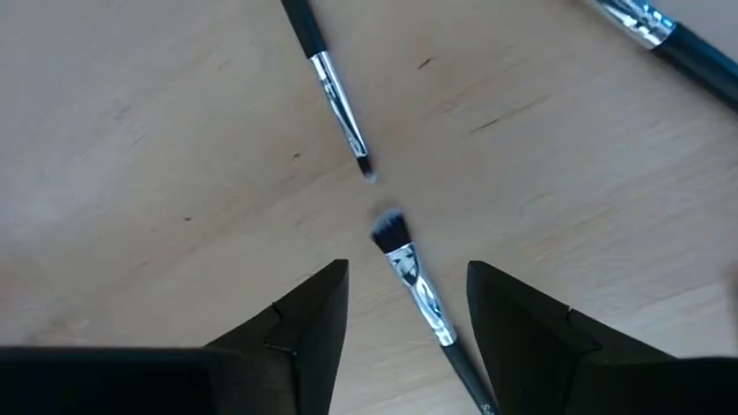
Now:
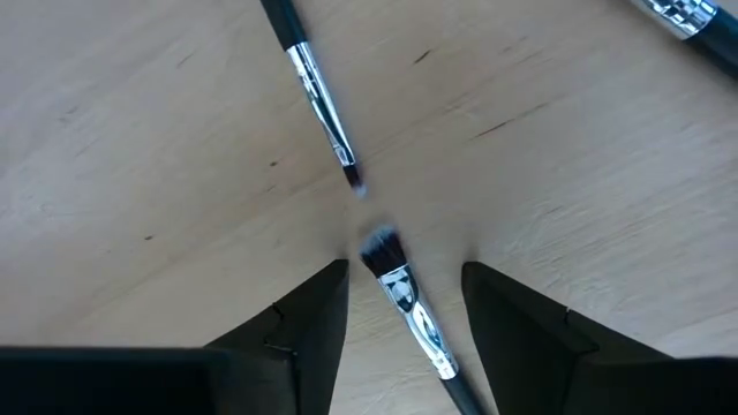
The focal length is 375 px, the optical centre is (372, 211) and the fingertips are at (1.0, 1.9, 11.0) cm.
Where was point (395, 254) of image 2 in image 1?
[400, 234]
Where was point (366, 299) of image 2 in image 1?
[375, 274]
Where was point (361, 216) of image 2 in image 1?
[372, 199]
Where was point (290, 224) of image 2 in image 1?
[312, 206]
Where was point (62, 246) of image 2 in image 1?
[116, 225]
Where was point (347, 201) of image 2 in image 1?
[360, 186]
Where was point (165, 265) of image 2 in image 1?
[201, 243]
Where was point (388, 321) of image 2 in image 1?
[395, 293]
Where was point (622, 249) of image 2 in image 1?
[600, 232]
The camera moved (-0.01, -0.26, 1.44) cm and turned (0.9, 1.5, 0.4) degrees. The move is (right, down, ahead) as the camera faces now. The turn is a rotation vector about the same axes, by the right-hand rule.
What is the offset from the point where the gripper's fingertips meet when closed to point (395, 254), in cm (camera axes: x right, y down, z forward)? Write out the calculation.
In image 1: (400, 234)
Lens distortion: small
With the camera's turn undone = (400, 234) rotated by (-0.9, -1.5, -0.4) degrees = (390, 240)
Disparity in y = 240 - 254 = -14 px
Pixels from centre = 240 - 211 = 29 px
Depth = (focal length * move down - pixels from centre * move ahead) / disparity = (375 * (-0.26) - 29 * 1.44) / (-14) = (-97.5 - 41.76) / (-14) = -139.26 / (-14) = 9.9 cm
Right of the camera = (x - centre x) * depth / focal length = (395 - 372) * 9.9 / 375 = 0.6 cm
Down from the camera = (y - centre y) * depth / focal length = (254 - 211) * 9.9 / 375 = 1.1 cm
Offset = (right, down, depth) - fingertips = (0.6, 1.1, 9.9) - (1.0, 1.9, 11.0) = (-0.4, -0.8, -1.1) cm
Would closing now pinch that exact spot? maybe
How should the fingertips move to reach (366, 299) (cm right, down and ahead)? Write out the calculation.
In image 1: (375, 274)
Lens distortion: small
With the camera's turn undone = (375, 274) rotated by (-0.9, -1.5, -0.4) degrees = (366, 280)
Disparity in y = 280 - 299 = -19 px
Pixels from centre = 280 - 211 = 69 px
Depth = (focal length * move down - pixels from centre * move ahead) / disparity = (375 * (-0.26) - 69 * 1.44) / (-19) = (-97.5 - 99.36) / (-19) = -196.86 / (-19) = 10.4 cm
Right of the camera = (x - centre x) * depth / focal length = (366 - 372) * 10.4 / 375 = -0.2 cm
Down from the camera = (y - centre y) * depth / focal length = (299 - 211) * 10.4 / 375 = 2.4 cm
Offset = (right, down, depth) - fingertips = (-0.2, 2.4, 10.4) - (1.0, 1.9, 11.0) = (-1.2, 0.5, -0.6) cm
Would closing now pinch that exact spot? yes
